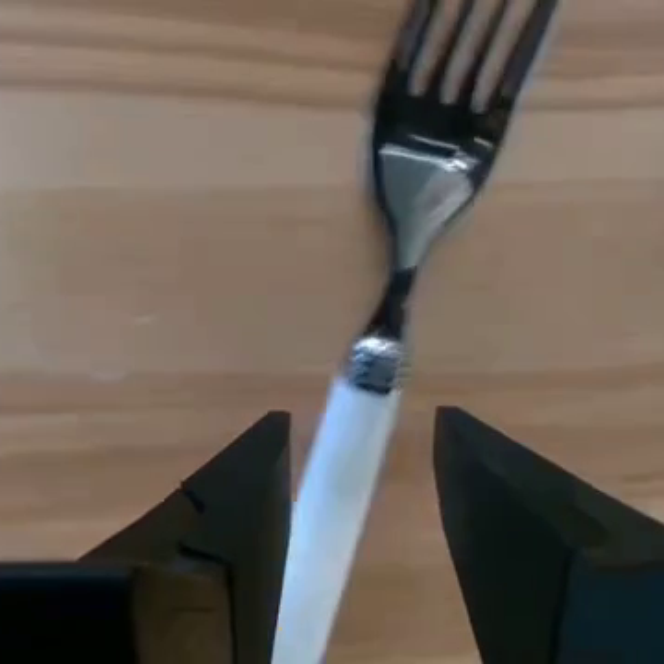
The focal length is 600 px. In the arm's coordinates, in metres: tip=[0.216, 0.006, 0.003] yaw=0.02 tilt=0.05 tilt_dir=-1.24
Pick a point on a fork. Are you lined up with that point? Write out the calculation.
Fork: pixel (438, 137)
Where the gripper would land: (362, 410)
Offset right in the image ≈ 0.011 m
Offset up in the image ≈ 0.050 m
Image right, in the arm's axes = (cos(yaw), sin(yaw)) = (cos(0.02), sin(0.02)) = (1.000, 0.020)
Image up, in the arm's axes = (-sin(yaw), cos(yaw)) = (-0.020, 1.000)
Move = offset right × image right + offset up × image up = 0.011 × (1.000, 0.020) + 0.050 × (-0.020, 1.000) = (0.010, 0.050) m
Goal = tip + move = (0.216, 0.006) + (0.010, 0.050) = (0.226, 0.056) m
Length of the move = √(0.010² + 0.050²) = 0.051 m
Lined up (within 0.02 m)? 0.051 ≥ 0.02, so no
